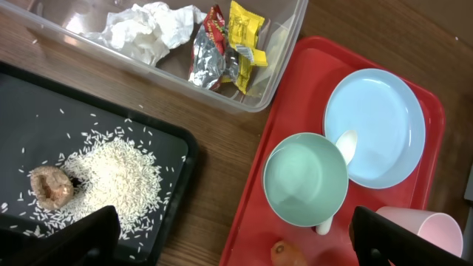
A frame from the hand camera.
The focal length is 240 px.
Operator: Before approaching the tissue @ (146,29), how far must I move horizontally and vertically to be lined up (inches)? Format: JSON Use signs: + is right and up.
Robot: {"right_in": -4.0, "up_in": 2.3}
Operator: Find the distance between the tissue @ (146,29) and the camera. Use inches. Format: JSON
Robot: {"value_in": 10.5}
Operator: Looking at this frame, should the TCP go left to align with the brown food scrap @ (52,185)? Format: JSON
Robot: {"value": true}
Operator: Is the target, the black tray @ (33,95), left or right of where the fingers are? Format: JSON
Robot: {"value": "left"}
